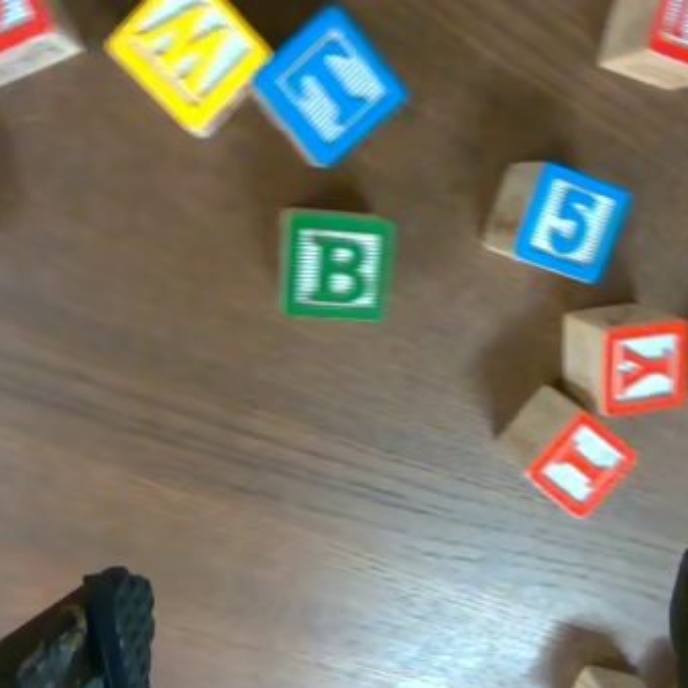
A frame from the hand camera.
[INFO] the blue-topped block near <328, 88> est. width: 3 cm
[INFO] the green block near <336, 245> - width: 3 cm
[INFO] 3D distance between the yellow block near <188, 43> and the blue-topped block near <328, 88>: 4 cm
